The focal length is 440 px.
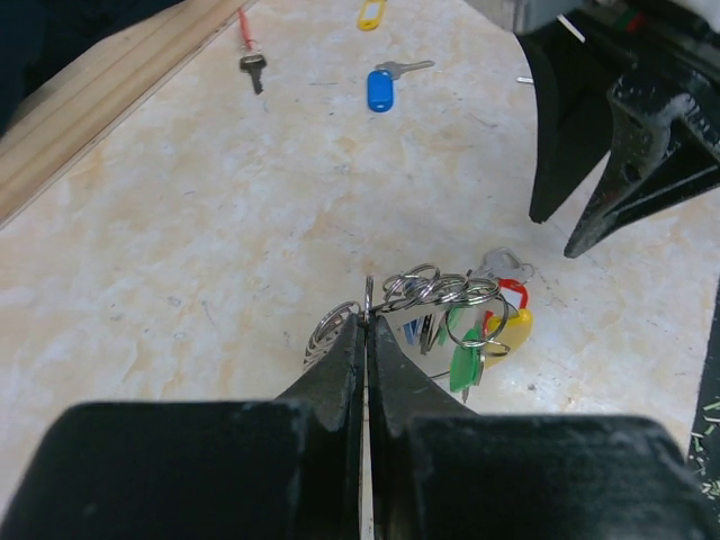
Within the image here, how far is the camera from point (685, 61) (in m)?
0.131

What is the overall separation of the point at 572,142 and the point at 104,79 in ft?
1.127

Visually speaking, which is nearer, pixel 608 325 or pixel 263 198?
pixel 608 325

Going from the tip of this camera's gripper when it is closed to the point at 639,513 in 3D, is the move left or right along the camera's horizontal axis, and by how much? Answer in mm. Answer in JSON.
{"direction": "right", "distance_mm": 17}

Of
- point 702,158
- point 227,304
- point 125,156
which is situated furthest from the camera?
point 125,156

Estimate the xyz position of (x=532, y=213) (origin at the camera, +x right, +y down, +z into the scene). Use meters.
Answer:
(0.094, -0.032, 0.246)

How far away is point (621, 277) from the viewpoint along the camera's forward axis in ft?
0.937

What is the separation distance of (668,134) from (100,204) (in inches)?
13.92

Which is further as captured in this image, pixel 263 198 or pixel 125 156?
pixel 125 156

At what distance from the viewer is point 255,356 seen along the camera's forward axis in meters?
0.269

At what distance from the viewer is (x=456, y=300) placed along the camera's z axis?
0.489 feet

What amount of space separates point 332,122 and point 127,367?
23.7 cm

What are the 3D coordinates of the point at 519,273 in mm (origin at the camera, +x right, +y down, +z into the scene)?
(101, 2, 290)

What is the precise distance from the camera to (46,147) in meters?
0.326

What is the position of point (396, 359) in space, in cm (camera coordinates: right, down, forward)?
(0.7, 2.1, 10.5)

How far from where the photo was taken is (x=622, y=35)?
0.141 meters

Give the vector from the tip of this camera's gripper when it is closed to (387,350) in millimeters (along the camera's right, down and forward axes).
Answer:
(5, 1, -38)

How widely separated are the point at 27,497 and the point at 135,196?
0.346 meters

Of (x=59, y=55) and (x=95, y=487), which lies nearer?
(x=95, y=487)

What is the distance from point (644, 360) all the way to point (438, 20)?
35.3 cm

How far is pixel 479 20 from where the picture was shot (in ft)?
1.388

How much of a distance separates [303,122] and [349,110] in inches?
1.57

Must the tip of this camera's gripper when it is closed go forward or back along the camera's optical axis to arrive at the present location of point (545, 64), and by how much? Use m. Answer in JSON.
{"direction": "forward", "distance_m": 0.025}

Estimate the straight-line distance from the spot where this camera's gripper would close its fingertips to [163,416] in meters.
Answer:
0.117

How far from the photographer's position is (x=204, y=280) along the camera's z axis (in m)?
0.296

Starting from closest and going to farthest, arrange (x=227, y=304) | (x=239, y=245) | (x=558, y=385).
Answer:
(x=558, y=385), (x=227, y=304), (x=239, y=245)

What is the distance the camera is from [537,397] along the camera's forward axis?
0.251 m
